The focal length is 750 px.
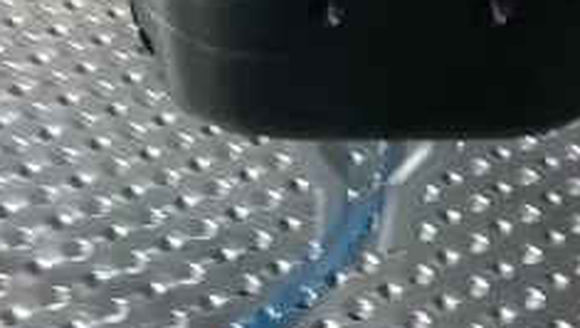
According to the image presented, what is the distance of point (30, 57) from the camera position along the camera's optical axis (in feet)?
1.084

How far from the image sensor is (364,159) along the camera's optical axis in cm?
30.8

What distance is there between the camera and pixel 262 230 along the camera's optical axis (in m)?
0.280

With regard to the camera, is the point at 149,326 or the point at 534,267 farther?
the point at 534,267

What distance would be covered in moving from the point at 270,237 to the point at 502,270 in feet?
0.289

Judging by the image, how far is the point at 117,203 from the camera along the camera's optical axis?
0.282m

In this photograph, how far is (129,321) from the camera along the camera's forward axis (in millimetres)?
249

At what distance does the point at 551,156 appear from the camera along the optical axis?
0.320 meters

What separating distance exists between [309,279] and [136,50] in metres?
0.140

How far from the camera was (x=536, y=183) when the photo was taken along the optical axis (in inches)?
12.14

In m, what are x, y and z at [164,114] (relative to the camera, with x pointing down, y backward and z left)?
(-0.021, -0.315, 0.053)

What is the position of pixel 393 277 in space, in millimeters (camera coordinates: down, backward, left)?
(41, -271, -38)

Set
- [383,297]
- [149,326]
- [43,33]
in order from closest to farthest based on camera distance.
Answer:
[149,326] → [383,297] → [43,33]

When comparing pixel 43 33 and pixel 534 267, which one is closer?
pixel 534 267

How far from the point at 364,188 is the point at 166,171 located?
78 mm

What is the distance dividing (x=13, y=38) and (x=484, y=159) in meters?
0.213

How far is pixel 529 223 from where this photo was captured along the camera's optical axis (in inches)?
11.56

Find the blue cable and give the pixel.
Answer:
(270, 311)
